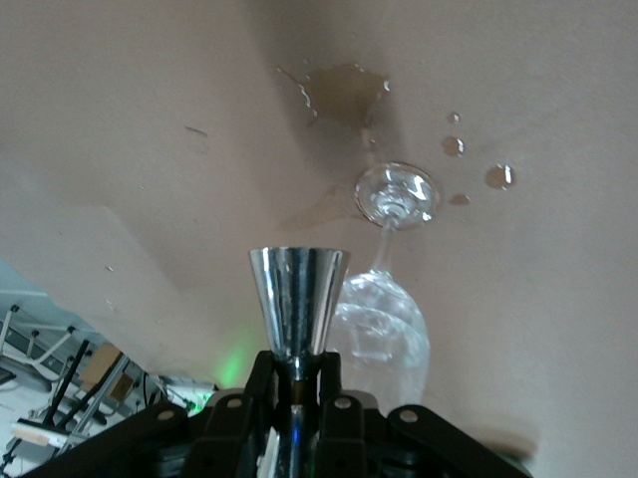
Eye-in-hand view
### Does the photo show a shiny metal measuring cup? (Y/N)
Y

### Which is the more faraway one, the spot at <527, 412> or the spot at <463, 461>?
spot at <527, 412>

